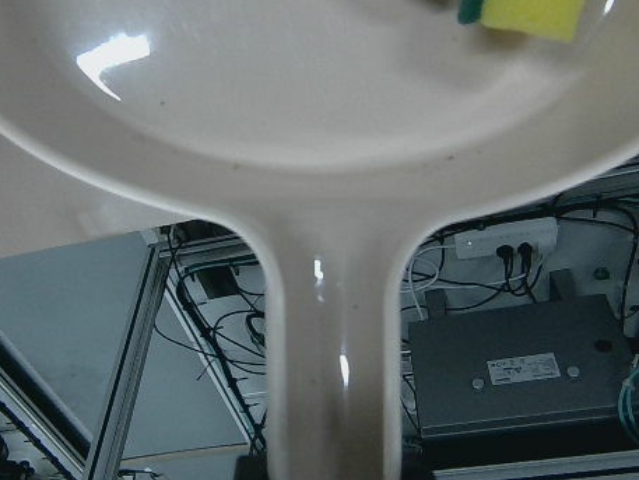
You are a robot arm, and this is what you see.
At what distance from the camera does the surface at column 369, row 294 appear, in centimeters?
15 cm.
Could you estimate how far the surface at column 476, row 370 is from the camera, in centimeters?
About 137 cm.
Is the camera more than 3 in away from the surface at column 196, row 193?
yes
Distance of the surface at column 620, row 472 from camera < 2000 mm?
yes
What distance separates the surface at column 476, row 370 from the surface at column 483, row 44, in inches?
The distance is about 49 in.
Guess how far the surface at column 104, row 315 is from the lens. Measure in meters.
I'd say 1.77 m.
